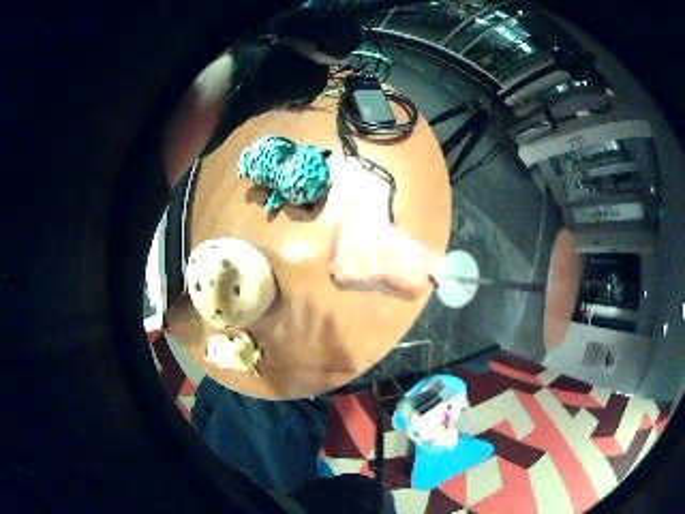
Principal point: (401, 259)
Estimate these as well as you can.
- What depth does the camera see the spot at pixel (356, 170) at? Reply in plain English.
- The picture puts the spot at pixel (356, 170) at a depth of 265 mm.
- What distance is there between the spot at pixel (290, 324) and the spot at pixel (324, 373)? Reply in plain English.
- The Euclidean distance from the spot at pixel (290, 324) to the spot at pixel (324, 373) measures 106 mm.
- Estimate how far the spot at pixel (416, 140) lies from the spot at pixel (354, 189) in the physical scene. Reply in plain English.
- The distance of the spot at pixel (354, 189) from the spot at pixel (416, 140) is about 177 mm.
- Tell me how far into the scene the spot at pixel (416, 140) sits, measured from the camera. Reply in plain English.
- In camera coordinates, the spot at pixel (416, 140) has a depth of 309 mm.
- In this picture, how far from the camera is the spot at pixel (290, 324)? Reply in plain English.
- The spot at pixel (290, 324) lies at roughly 224 mm from the camera.
